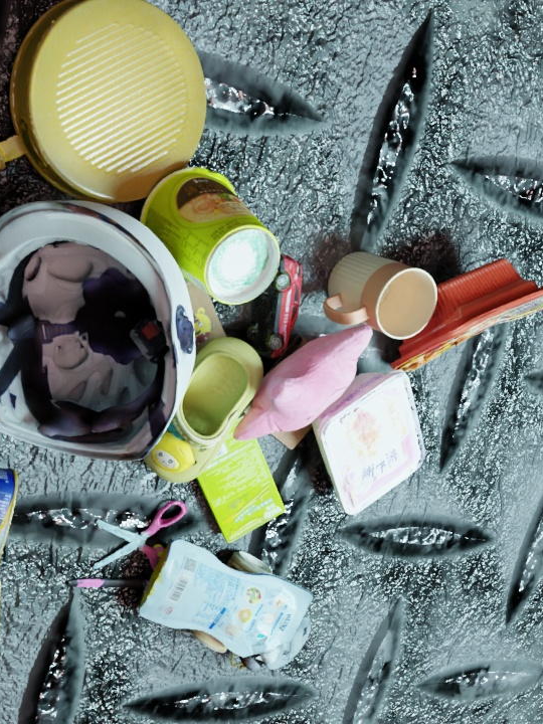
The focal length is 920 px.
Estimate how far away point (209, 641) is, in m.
1.126
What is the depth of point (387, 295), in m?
1.032
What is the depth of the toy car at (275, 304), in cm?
105.0
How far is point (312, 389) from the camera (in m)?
1.011
